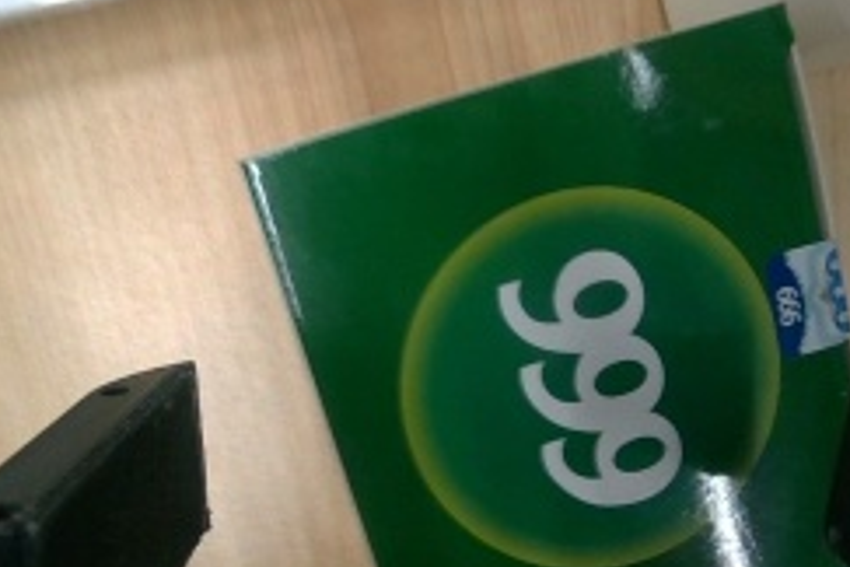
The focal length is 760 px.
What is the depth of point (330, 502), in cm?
18.7
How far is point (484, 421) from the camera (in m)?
0.106
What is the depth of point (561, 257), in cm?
10.2
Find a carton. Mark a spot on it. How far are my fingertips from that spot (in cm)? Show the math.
Where the fingertips would meet: pixel (499, 414), depth ≈ 11.2 cm
Carton: pixel (522, 512), depth ≈ 10.9 cm
Ahead = object depth − fingertip depth = 10.9 − 11.2 = -0.3 cm
Right of the fingertips ≈ 0.3 cm
Down from the fingertips ≈ 1.4 cm
Total distance = √(ahead² + right² + down²) = √((-0.3)² + 0.3² + 1.4²) = 1.5 cm
